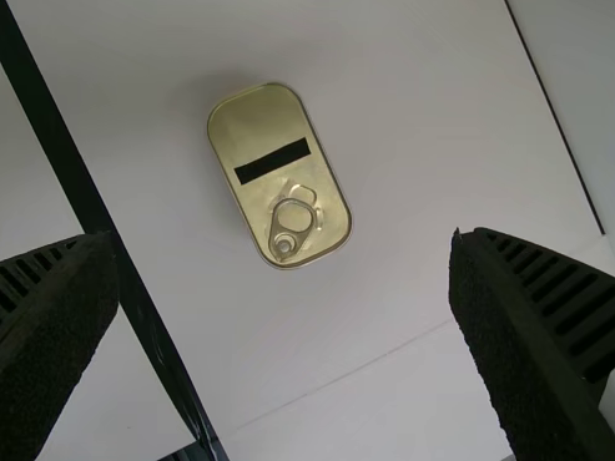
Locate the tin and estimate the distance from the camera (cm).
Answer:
(277, 176), 27.2 cm

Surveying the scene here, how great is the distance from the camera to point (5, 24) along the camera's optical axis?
11.54 inches

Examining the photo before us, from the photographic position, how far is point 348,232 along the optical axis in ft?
0.900

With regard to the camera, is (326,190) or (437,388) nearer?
(326,190)

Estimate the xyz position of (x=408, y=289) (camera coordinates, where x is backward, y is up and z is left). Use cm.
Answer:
(-33.2, -4.0, -6.8)

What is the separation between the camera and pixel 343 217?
276 millimetres

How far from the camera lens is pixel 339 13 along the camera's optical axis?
1.046ft

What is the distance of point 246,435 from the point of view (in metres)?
0.322

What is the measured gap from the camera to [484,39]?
13.09 inches

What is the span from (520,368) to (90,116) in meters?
0.295

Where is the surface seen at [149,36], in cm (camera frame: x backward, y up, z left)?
(-30.4, 12.2, 9.9)

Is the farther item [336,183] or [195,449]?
[195,449]

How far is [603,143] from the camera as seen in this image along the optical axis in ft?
1.021

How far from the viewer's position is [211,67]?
310 mm

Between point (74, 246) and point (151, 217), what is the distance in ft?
0.678

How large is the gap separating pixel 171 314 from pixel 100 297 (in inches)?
8.26

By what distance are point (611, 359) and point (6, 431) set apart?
0.089 metres

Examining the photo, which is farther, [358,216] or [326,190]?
[358,216]
